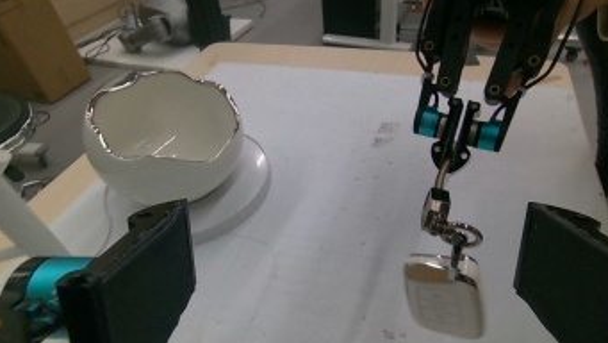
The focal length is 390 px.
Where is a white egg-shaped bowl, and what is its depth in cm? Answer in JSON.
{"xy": [161, 133], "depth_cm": 38.9}
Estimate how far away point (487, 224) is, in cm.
33.9
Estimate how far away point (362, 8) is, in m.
2.056
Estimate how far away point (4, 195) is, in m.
0.223
